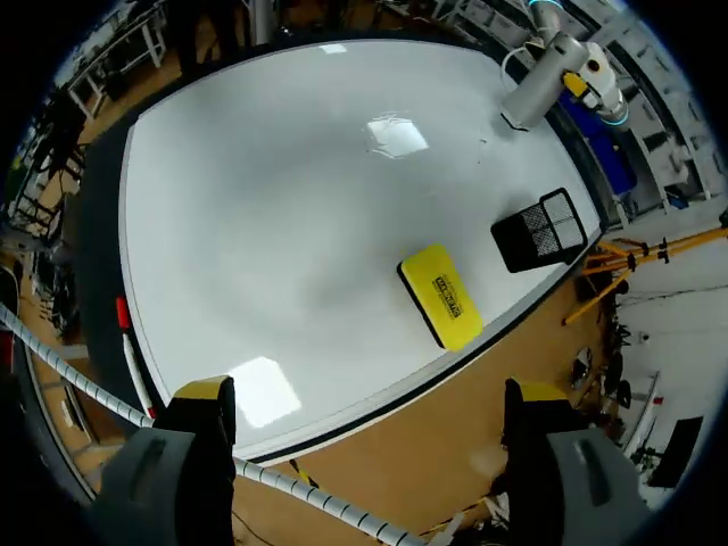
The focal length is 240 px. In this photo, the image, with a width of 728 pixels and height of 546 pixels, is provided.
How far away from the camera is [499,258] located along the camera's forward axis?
11.12 inches

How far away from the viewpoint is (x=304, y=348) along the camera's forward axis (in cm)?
22.6

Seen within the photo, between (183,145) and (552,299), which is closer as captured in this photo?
(183,145)

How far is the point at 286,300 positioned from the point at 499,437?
153.7 centimetres

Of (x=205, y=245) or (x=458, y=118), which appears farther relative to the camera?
(x=458, y=118)

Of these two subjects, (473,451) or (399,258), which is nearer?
(399,258)

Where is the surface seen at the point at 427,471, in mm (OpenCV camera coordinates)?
(310, 1049, 966)

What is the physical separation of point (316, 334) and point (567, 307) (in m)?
1.810

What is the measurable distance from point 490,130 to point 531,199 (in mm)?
140

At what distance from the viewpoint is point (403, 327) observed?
0.810ft

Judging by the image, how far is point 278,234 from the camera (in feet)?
0.771

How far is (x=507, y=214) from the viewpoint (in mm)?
297

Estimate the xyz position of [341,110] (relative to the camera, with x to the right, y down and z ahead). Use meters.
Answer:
(-0.039, -0.231, 0.271)

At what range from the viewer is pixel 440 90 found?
1.030 feet

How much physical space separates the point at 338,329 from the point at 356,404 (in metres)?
0.084

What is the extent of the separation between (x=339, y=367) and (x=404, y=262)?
12.4cm

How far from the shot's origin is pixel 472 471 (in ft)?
3.303

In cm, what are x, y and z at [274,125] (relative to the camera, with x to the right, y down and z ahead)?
(-12.5, -20.1, 25.1)

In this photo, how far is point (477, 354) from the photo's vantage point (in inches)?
10.55

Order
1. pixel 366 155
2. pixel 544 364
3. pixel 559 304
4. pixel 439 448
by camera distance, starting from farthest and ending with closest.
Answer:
pixel 559 304, pixel 544 364, pixel 439 448, pixel 366 155

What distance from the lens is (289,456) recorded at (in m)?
0.213

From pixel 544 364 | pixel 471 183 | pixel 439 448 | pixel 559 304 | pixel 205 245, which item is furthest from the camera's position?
pixel 559 304

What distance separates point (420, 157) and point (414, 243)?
0.400 ft
